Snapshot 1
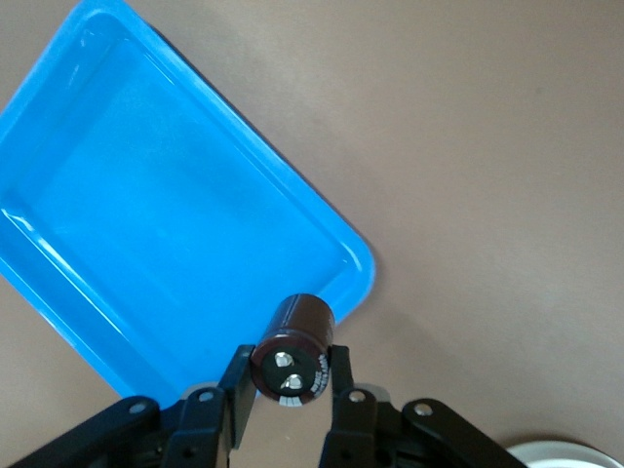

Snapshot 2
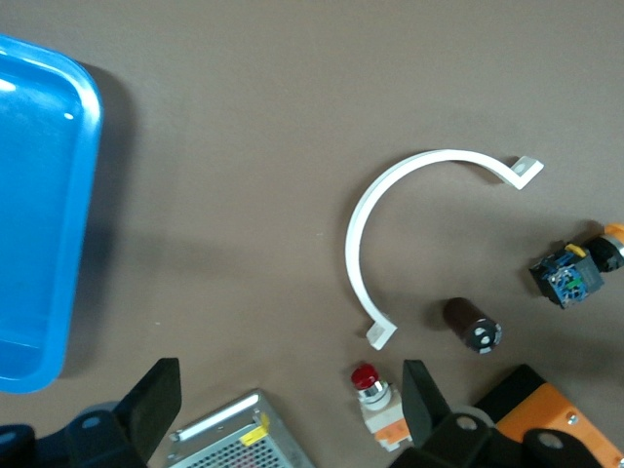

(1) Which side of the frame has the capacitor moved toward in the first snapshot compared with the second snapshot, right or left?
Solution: left
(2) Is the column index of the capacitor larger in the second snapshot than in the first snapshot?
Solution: yes
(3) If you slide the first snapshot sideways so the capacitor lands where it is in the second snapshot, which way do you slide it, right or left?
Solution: right
